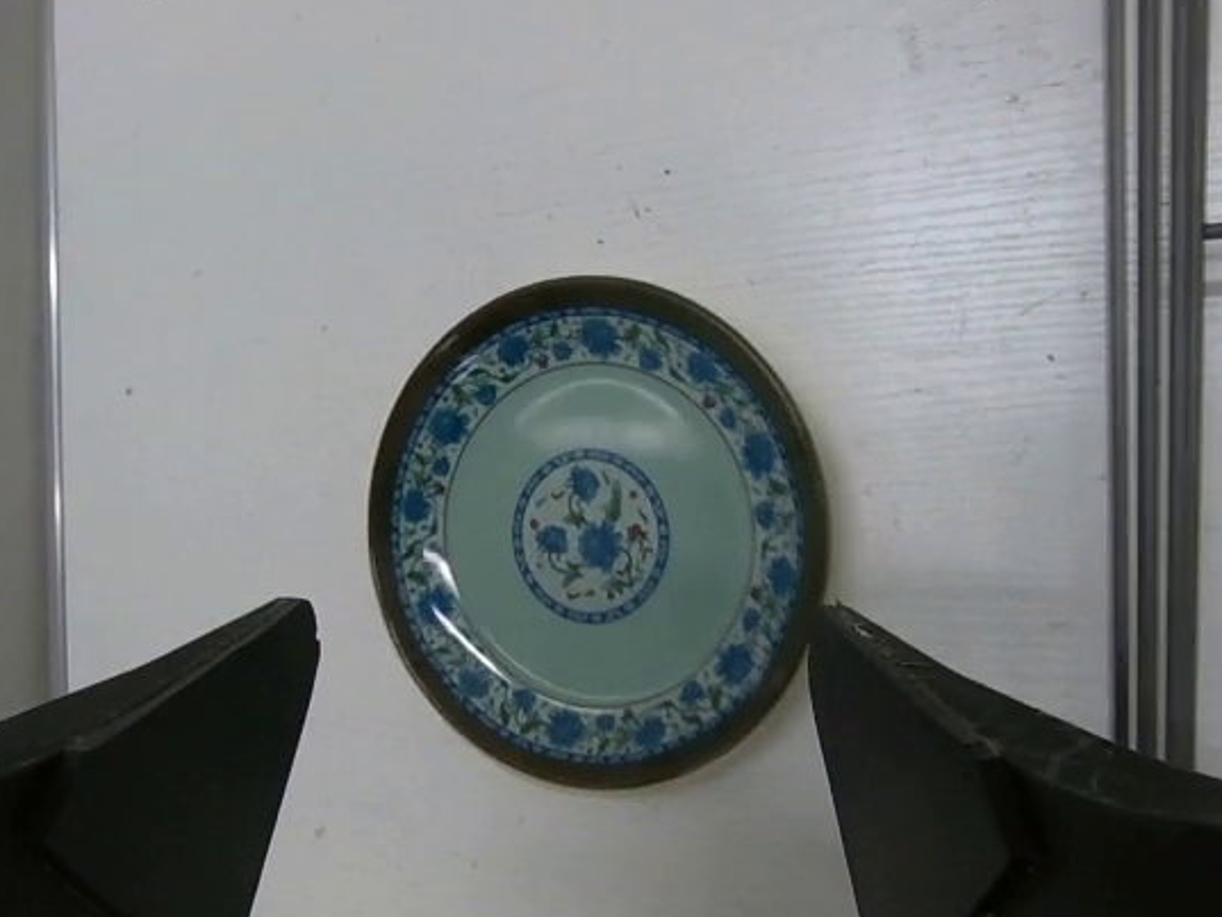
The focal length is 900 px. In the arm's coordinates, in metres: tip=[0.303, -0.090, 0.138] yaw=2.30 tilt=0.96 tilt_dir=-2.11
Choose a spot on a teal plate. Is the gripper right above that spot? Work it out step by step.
Teal plate: pixel (597, 510)
Where the gripper would land: (741, 587)
Gap right in the picture ≈ -0.047 m
Gap up in the picture ≈ 0.023 m
Picture right, in the arm's axes = (cos(yaw), sin(yaw)) = (cos(2.30), sin(2.30)) = (-0.666, 0.746)
Picture up, in the arm's axes = (-sin(yaw), cos(yaw)) = (-0.746, -0.666)
Move = gap right × picture right + gap up × picture up = -0.047 × (-0.666, 0.746) + 0.023 × (-0.746, -0.666) = (0.014, -0.050) m
New position = tip + move = (0.303, -0.090) + (0.014, -0.050) = (0.317, -0.140) m
Distance to move = √(0.014² + (-0.050)²) = 0.052 m
Lined up (within 0.02 m)? 0.052 ≥ 0.02, so no
